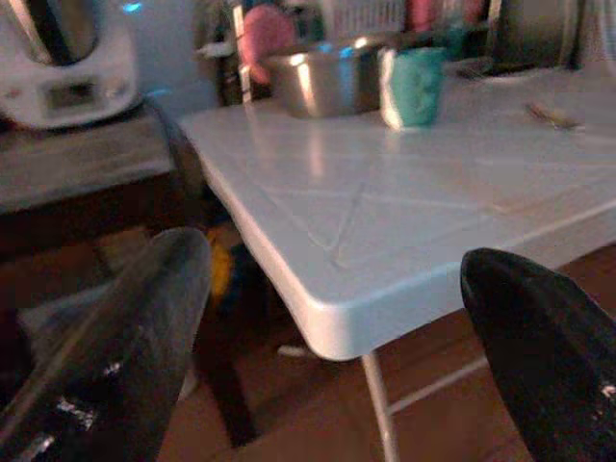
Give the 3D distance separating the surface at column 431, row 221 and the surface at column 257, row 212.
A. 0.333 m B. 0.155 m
B
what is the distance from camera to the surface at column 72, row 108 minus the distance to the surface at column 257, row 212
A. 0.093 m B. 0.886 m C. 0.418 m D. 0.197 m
C
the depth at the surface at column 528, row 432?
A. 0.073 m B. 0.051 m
A
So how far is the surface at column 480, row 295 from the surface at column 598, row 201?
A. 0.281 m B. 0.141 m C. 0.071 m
A
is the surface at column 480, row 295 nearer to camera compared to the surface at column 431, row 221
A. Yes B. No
A
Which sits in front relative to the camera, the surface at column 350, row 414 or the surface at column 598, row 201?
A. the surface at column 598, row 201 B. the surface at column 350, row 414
A
